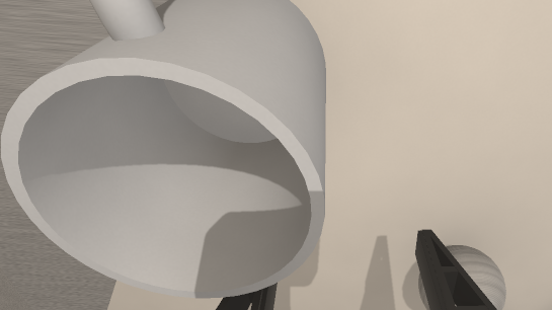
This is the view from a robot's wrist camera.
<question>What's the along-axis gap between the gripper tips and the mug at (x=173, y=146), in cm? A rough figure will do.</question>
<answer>About 2cm.</answer>
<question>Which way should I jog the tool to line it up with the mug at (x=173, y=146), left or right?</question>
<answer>Left.</answer>
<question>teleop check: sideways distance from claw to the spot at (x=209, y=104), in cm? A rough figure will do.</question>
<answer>Left by 6cm.</answer>
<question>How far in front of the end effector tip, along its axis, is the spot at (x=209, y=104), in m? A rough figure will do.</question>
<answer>About 0.04m.</answer>
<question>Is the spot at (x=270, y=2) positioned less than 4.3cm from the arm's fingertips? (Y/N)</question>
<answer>N.</answer>
